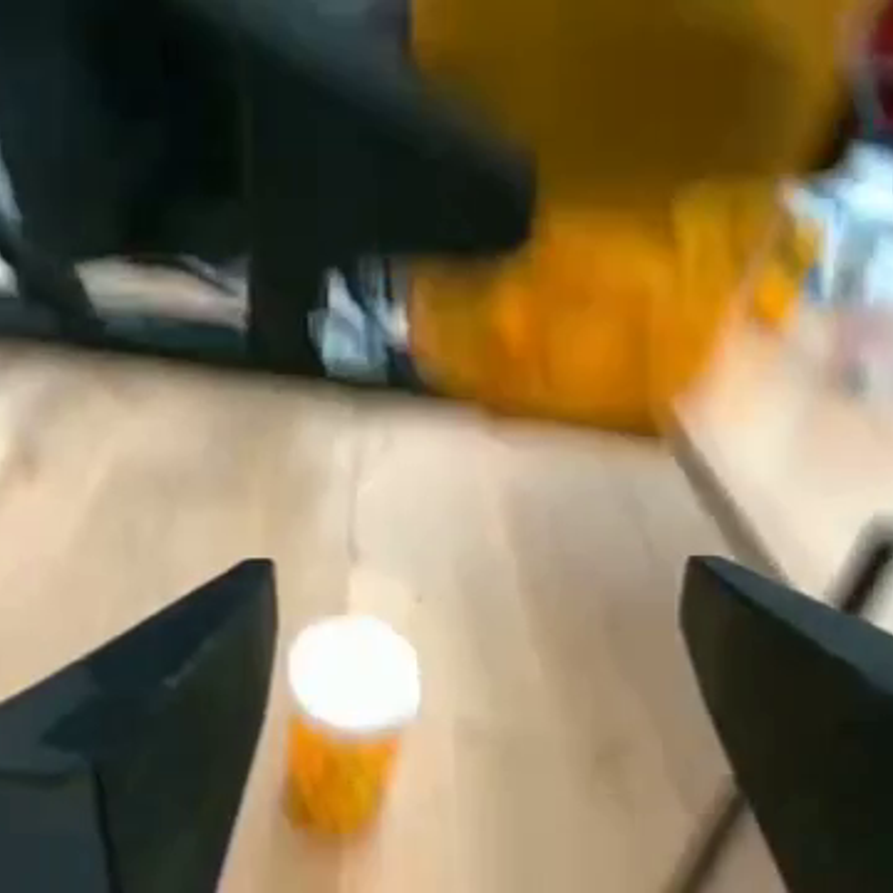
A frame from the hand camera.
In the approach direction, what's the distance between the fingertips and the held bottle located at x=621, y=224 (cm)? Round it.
Close to 2 cm.
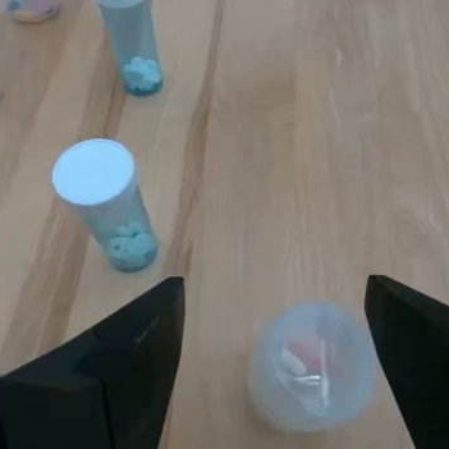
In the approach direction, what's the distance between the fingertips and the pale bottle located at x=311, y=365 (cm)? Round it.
Close to 3 cm.
